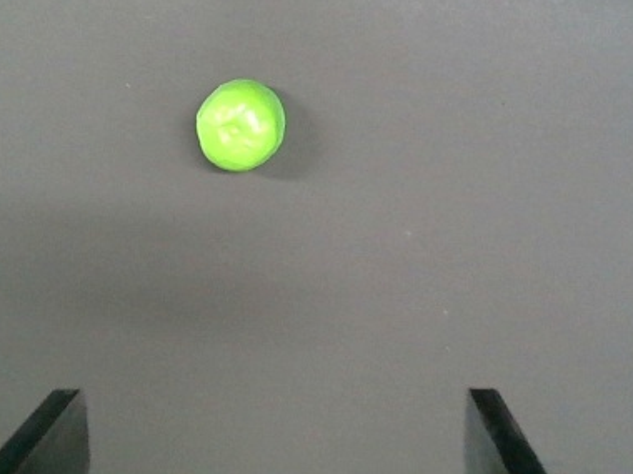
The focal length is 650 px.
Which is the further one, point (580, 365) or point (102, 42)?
point (580, 365)

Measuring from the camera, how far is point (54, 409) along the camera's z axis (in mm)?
141

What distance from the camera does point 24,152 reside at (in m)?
0.596

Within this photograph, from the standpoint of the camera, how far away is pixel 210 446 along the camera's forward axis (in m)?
0.676

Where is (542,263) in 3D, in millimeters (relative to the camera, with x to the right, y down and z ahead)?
(213, 24, 615)

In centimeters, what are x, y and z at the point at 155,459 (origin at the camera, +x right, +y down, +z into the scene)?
(-16.6, 22.9, 68.1)

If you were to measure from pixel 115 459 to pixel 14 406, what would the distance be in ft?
0.386

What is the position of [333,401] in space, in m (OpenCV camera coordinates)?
(0.017, 0.163, 0.659)

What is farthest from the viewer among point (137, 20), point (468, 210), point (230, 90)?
point (468, 210)

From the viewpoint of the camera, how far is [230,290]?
62.9 centimetres

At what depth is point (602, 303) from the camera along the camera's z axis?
2.048ft

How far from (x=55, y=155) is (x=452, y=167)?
1.213 ft

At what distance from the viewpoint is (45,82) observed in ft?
1.895

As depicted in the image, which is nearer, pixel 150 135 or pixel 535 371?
pixel 150 135

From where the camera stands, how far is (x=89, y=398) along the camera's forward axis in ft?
2.178

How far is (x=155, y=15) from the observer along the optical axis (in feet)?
1.835

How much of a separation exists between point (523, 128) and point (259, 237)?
0.864 ft

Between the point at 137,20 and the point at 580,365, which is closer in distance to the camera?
the point at 137,20

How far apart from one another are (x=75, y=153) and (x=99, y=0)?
142 millimetres

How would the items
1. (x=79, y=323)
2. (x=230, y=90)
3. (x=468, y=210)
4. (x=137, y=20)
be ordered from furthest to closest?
(x=79, y=323), (x=468, y=210), (x=137, y=20), (x=230, y=90)

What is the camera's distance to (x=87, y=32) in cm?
56.5

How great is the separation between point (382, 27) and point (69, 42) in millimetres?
283

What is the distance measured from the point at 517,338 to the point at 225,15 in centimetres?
41.0
